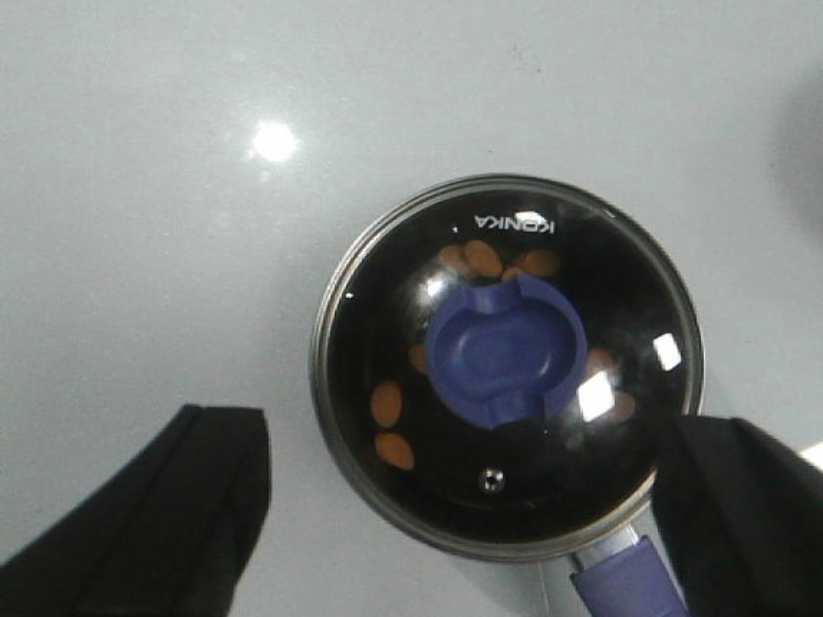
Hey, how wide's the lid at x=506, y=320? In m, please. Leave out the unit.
0.156
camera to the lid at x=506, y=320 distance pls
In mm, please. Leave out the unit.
267
